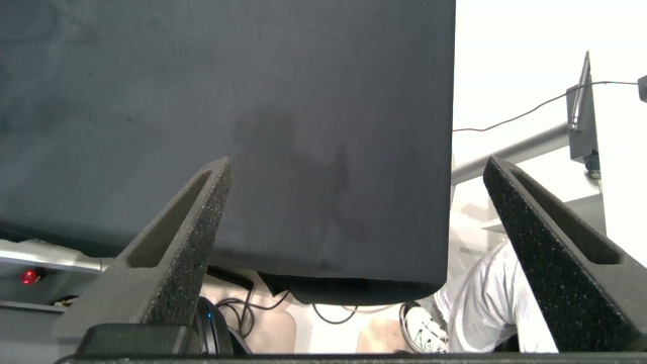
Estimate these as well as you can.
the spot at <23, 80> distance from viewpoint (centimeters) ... 29.8
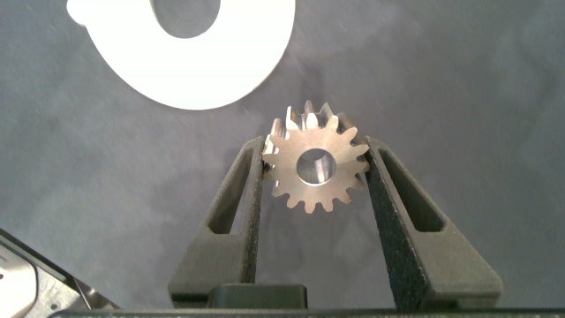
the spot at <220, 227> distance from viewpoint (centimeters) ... 8.2
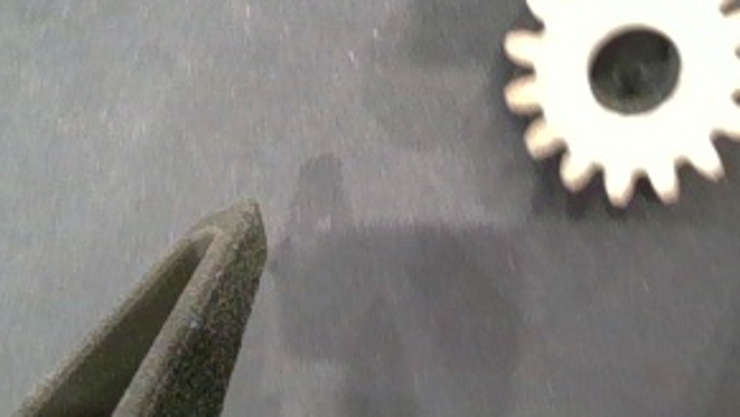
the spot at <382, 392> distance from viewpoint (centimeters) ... 18.5
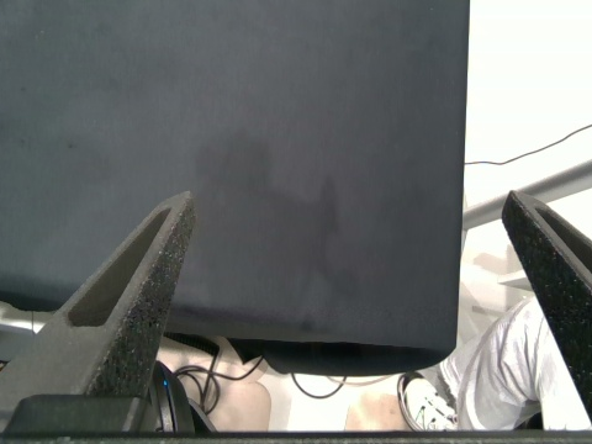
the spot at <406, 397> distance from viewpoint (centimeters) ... 103.0
